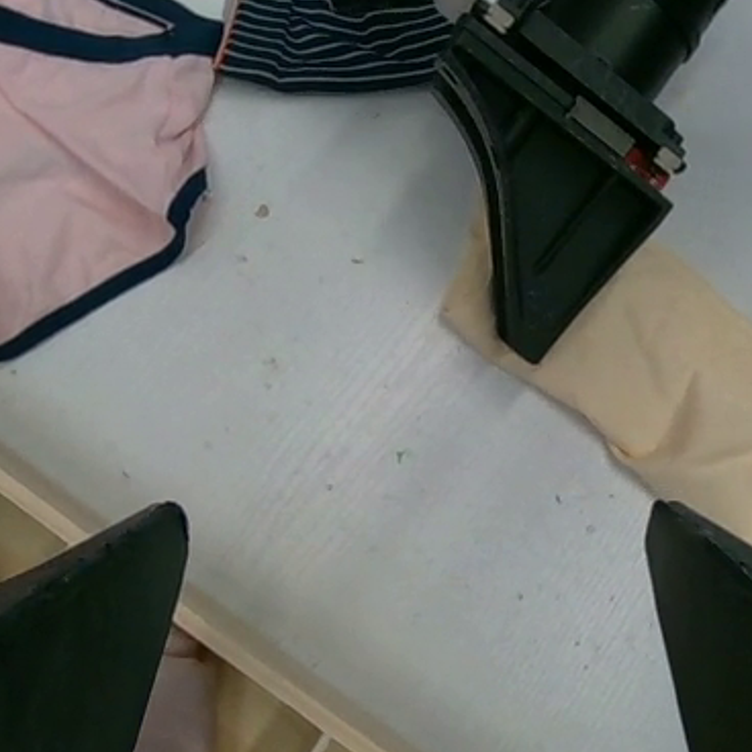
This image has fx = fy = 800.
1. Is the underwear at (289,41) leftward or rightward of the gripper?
Left
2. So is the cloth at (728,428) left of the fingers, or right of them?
Right
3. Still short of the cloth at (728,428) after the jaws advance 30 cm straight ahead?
No
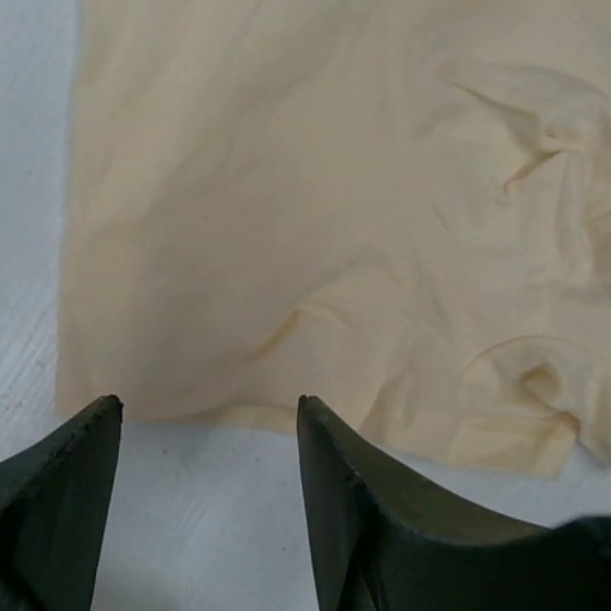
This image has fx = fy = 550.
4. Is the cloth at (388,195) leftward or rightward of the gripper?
Right
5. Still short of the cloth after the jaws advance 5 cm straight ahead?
Yes
